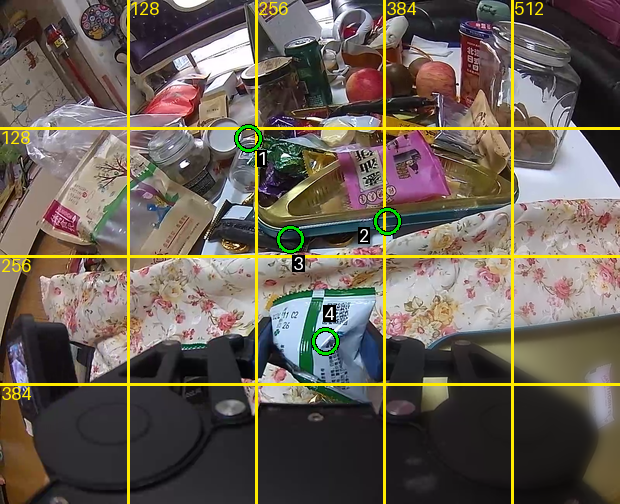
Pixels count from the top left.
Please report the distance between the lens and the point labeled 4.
Approximately 11.5 cm.

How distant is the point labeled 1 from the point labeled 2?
~23.4 cm

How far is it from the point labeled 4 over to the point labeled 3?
The distance is about 19.2 cm.

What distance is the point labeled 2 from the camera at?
I'd estimate 27.4 cm.

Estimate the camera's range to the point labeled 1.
It's 37.6 cm away.

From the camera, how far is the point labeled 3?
Estimated at 29.8 cm.

